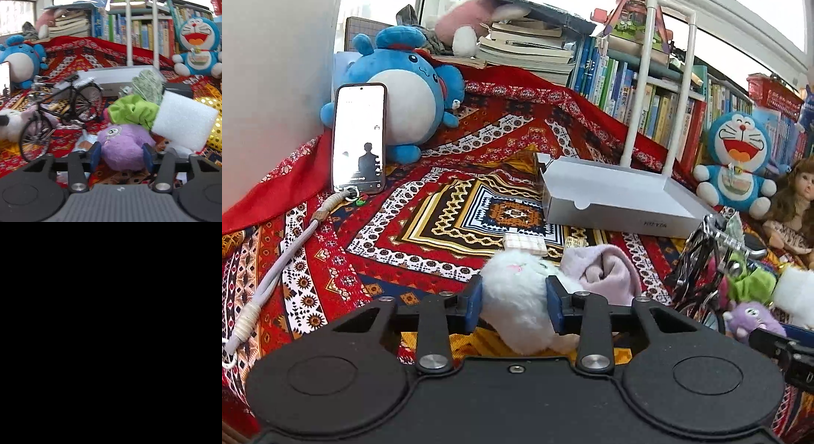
how far away is pixel 103,182 from the camera in this shot
[centimeters] Answer: 14.9 centimetres
how far away is the green scrunchie seen at 134,111 from the camera in this shot
[centimeters] Answer: 18.7 centimetres
how far away is the purple plush seen at 125,146 from the camera in this shot
[centimeters] Answer: 13.1 centimetres
how far away is the white foam block seen at 183,121 from the camera in this shot
[centimeters] Answer: 14.2 centimetres
